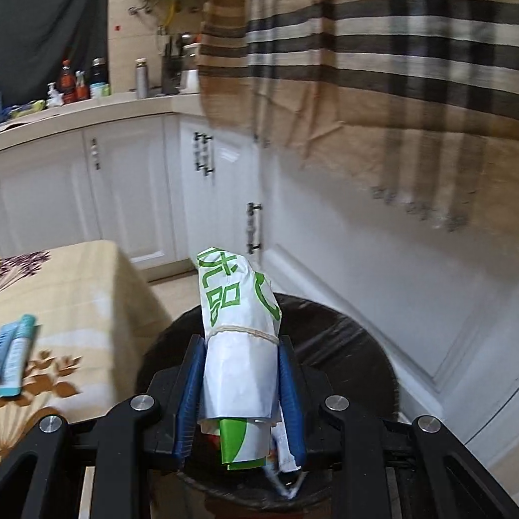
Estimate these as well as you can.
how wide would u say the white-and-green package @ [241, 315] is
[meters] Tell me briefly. The white-and-green package @ [241, 315] is approximately 0.025 m in width.
